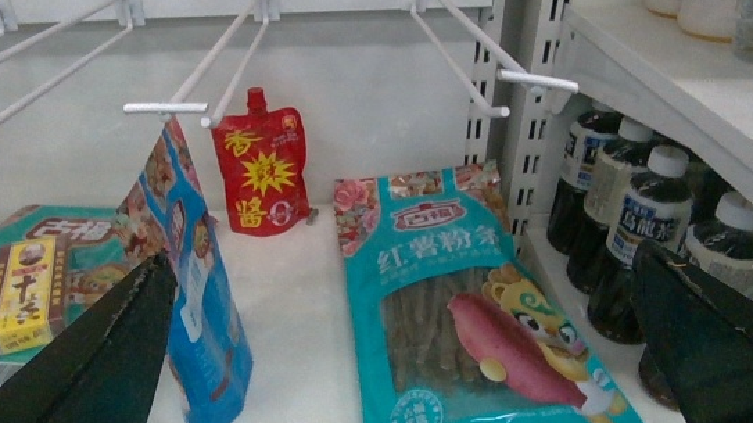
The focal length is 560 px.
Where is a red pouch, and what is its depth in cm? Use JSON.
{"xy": [261, 144], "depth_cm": 59.6}
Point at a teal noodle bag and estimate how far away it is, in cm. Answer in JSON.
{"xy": [480, 377], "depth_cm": 41.8}
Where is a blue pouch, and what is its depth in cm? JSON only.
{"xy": [162, 214], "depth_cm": 36.0}
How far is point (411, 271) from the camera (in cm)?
53.2
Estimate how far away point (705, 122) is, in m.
0.367
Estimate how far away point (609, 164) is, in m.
0.552
